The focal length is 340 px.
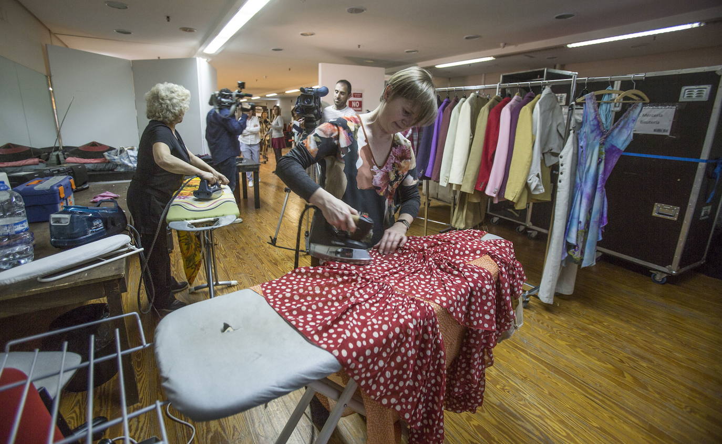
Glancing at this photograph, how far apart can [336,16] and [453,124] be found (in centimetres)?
249

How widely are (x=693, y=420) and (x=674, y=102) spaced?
91.0 inches

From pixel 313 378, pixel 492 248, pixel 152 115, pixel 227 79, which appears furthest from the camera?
pixel 227 79

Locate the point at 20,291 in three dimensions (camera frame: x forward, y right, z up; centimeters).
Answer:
(107, -108, -22)

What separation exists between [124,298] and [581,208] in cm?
317

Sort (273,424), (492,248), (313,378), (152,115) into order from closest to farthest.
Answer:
(313,378) < (492,248) < (273,424) < (152,115)

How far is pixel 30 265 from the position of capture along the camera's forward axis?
1073mm

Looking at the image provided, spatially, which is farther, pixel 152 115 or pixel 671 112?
pixel 671 112

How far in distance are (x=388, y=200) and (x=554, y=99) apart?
178 cm

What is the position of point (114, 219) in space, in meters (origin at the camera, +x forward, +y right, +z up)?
(1.54, -1.12, 0.01)

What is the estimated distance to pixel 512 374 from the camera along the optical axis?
1769mm

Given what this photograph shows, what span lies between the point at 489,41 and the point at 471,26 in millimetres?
1171

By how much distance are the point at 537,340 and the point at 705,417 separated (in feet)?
2.42

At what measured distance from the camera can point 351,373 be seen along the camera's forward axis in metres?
0.73

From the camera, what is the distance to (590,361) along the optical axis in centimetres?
188

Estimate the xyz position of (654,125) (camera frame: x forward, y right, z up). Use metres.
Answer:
(2.74, 2.38, 0.78)

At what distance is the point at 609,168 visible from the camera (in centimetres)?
215

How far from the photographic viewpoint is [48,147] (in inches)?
150

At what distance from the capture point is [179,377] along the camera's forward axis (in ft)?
1.95

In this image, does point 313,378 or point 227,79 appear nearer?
point 313,378

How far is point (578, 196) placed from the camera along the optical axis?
7.22 feet

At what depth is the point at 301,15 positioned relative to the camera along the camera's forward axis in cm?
419

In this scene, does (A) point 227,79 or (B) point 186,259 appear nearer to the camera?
(B) point 186,259
